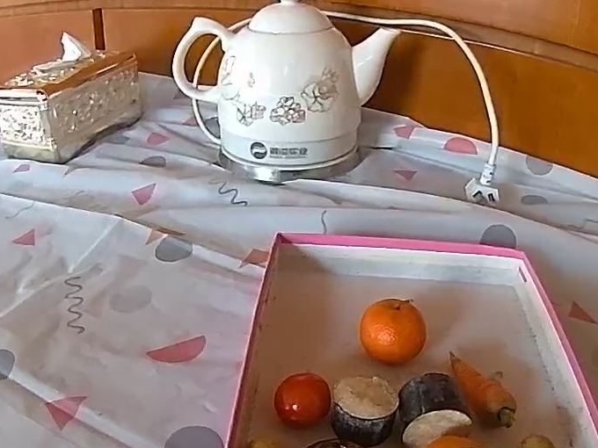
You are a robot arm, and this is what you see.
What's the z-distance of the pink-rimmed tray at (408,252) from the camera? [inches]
15 in.

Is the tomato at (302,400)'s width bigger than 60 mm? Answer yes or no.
No.

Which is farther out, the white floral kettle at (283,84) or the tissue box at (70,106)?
The tissue box.

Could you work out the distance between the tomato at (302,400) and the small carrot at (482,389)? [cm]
10 cm.

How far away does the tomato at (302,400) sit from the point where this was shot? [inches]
11 in.

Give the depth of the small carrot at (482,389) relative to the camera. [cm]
28 cm.

